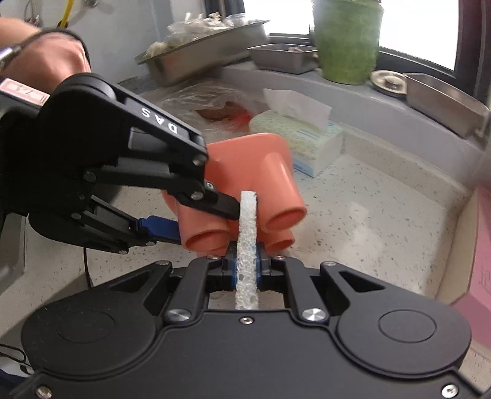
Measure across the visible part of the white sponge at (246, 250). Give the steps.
True span ≈ 1.1 cm
Endpoints: (236, 250), (257, 250)
Span in the image = 257 - 236 = 21 px
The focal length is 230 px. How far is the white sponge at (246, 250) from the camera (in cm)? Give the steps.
Depth = focal length * true span / span in the image = 230 * 1.1 / 21 = 12.0 cm
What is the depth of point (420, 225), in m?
0.24
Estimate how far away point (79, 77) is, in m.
0.07
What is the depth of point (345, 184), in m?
0.31
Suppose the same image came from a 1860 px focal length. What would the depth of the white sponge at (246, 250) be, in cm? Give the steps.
Depth = focal length * true span / span in the image = 1860 * 1.1 / 21 = 97.4 cm
